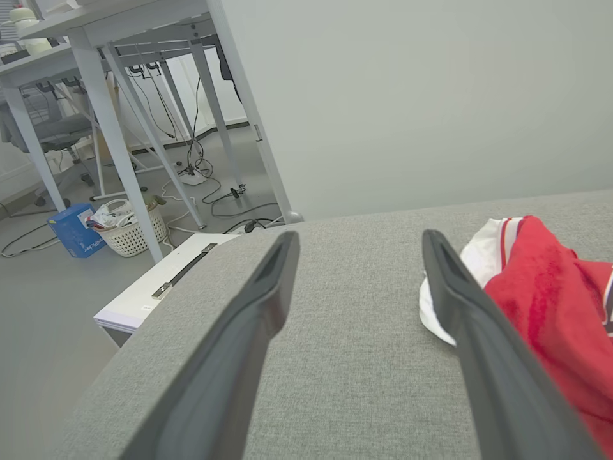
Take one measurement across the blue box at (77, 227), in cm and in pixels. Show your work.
Physical span ≈ 21.0 cm
Endpoints: (66, 209), (92, 253)
Apparent span = √((92 - 66)² + (253 - 209)²) = 51 px
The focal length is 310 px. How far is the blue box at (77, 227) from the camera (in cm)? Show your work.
Distance = focal length × physical span / apparent span = 310 × 21.0 / 51 = 127.6 cm
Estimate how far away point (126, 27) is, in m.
0.698
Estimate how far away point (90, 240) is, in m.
1.321
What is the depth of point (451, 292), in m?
0.080
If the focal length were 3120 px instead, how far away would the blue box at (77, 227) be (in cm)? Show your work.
Distance = focal length × physical span / apparent span = 3120 × 21.0 / 51 = 1284.7 cm
